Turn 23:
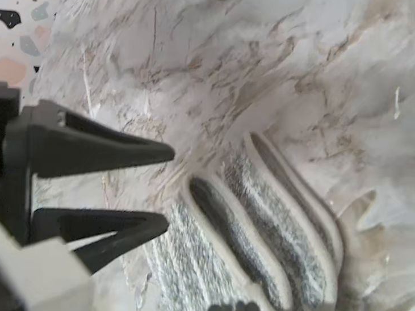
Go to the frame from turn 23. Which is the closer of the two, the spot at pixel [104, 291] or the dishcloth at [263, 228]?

dishcloth at [263, 228]

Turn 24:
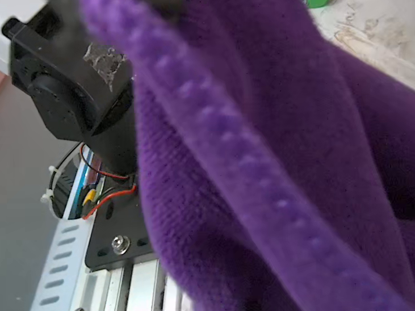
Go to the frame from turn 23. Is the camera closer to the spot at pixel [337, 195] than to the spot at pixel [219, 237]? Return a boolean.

True

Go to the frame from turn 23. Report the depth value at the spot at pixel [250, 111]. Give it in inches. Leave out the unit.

11.0

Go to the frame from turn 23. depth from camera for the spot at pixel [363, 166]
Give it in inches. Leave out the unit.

8.2

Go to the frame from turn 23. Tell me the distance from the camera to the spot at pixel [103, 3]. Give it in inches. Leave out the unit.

20.4

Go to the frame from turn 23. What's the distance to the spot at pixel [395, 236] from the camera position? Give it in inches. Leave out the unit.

7.5

